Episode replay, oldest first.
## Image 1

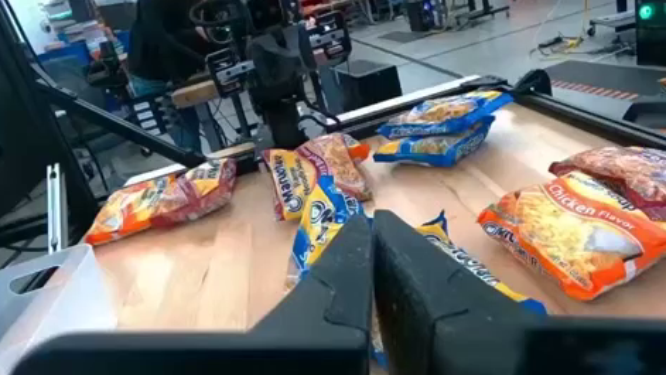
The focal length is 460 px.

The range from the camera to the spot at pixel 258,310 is 16.4 inches.
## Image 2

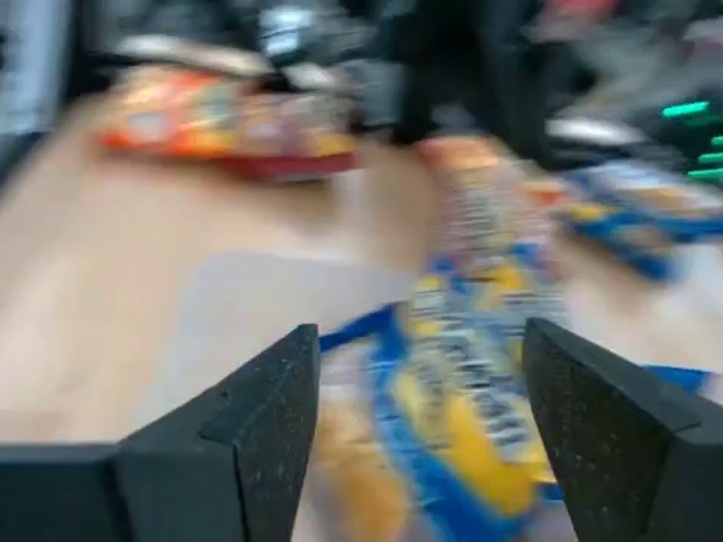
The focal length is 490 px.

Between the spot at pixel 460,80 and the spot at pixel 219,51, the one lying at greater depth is the spot at pixel 219,51.
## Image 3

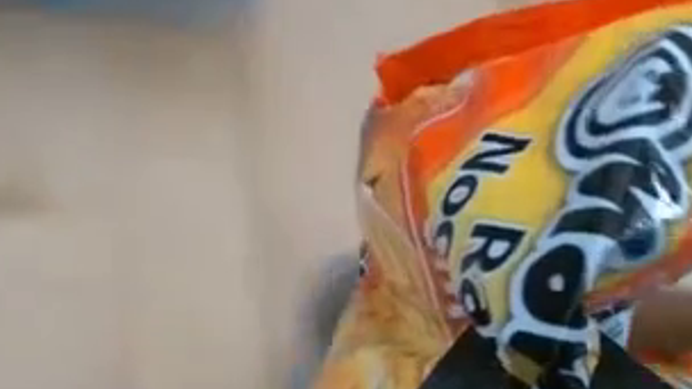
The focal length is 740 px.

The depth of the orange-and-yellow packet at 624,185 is 3.5 inches.
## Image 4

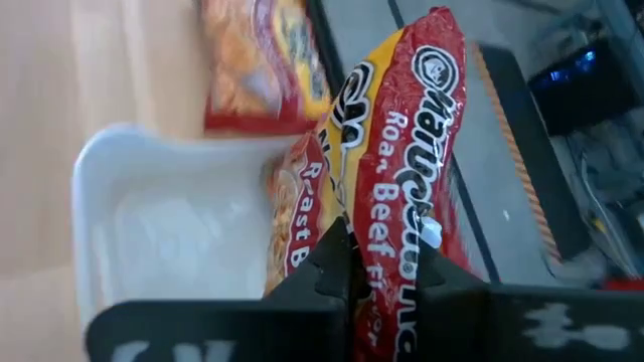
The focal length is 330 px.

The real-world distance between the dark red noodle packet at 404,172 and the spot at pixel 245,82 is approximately 7.3 inches.
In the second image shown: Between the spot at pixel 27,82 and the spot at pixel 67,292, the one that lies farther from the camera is the spot at pixel 27,82.
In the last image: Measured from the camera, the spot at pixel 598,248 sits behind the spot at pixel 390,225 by 80.3 inches.
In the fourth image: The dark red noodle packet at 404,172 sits 3.0 inches from the camera.
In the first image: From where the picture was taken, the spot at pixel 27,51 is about 26.1 inches away.
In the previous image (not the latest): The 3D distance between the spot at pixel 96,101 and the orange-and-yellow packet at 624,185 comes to 10.6 inches.
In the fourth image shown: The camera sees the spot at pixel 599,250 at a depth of 83.3 inches.
